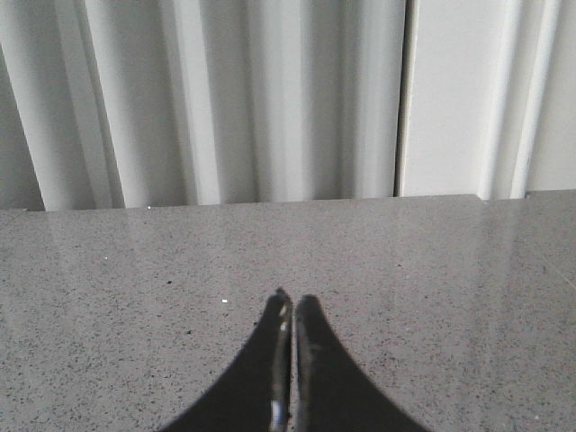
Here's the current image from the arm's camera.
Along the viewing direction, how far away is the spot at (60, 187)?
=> around 67.7 cm
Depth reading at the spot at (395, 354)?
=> around 36.6 cm
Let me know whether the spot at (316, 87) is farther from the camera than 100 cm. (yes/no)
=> no
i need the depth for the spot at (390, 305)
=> around 42.7 cm
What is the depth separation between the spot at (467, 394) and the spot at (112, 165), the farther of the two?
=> around 35.2 cm
